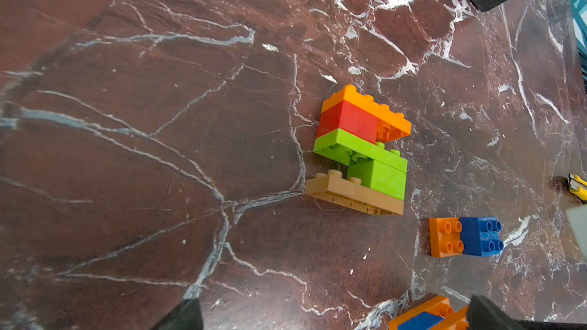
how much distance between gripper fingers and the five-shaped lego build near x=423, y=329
0.135 m
